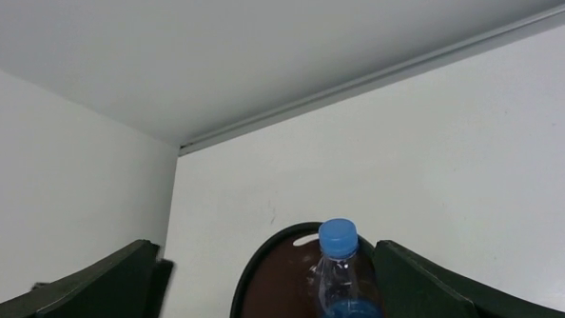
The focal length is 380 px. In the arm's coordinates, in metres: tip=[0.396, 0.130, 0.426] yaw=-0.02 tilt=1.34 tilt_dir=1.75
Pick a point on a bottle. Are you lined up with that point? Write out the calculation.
Bottle: pixel (348, 299)
Where the gripper would land if it went straight down: (498, 317)
Error right in the image ≈ -0.075 m
Error up in the image ≈ 0.006 m
Image right, in the arm's axes = (cos(yaw), sin(yaw)) = (cos(-0.02), sin(-0.02)) = (1.000, -0.020)
Image up, in the arm's axes = (-sin(yaw), cos(yaw)) = (0.020, 1.000)
Move = error right × image right + error up × image up = -0.075 × (1.000, -0.020) + 0.006 × (0.020, 1.000) = (-0.075, 0.007) m
Goal = tip + move = (0.396, 0.130) + (-0.075, 0.007) = (0.321, 0.137) m
Distance to move = √((-0.075)² + 0.007²) = 0.075 m
Lined up (within 0.02 m)? 0.075 ≥ 0.02, so no
